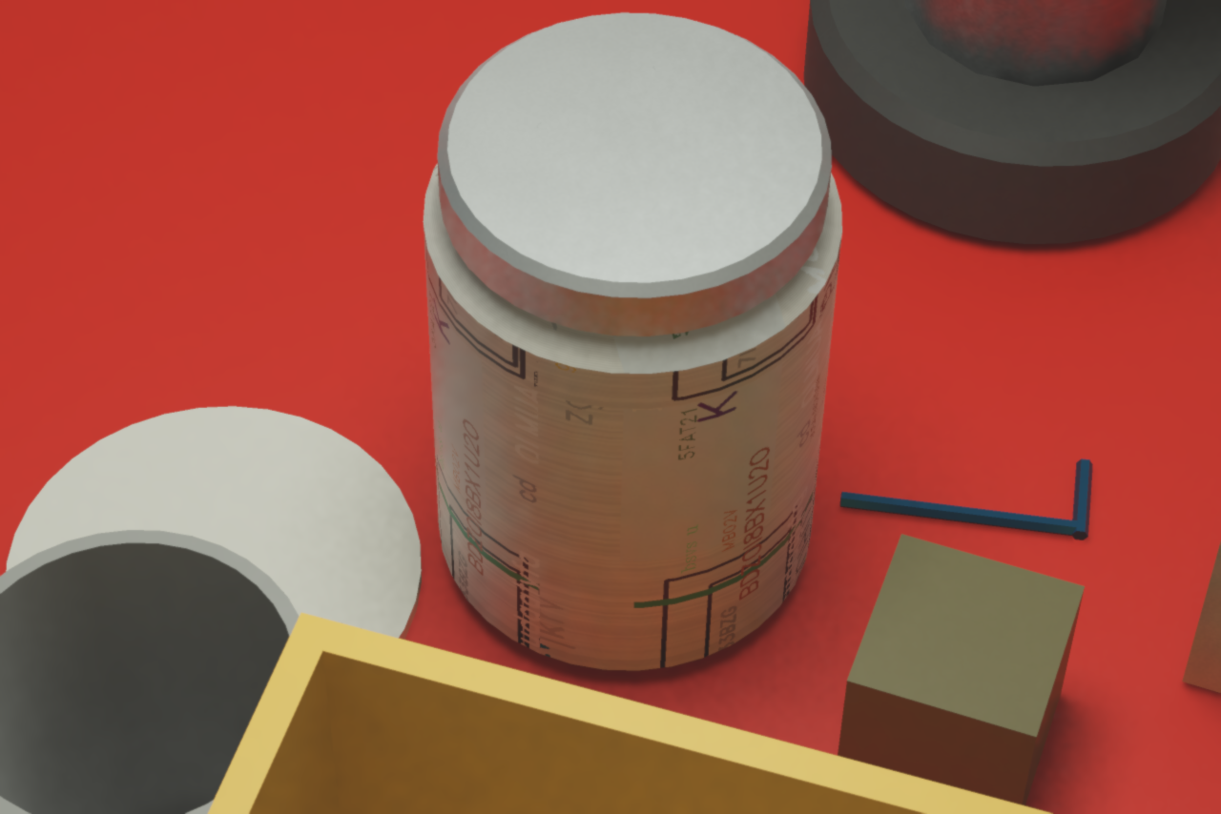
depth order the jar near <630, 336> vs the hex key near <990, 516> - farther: the hex key
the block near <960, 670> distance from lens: 62.3 cm
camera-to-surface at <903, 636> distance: 62.9 cm
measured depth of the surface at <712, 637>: 66.0 cm
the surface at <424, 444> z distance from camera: 70.9 cm
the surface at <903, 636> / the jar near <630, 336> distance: 9.3 cm
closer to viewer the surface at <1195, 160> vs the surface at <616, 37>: the surface at <616, 37>
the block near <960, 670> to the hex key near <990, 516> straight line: 7.7 cm
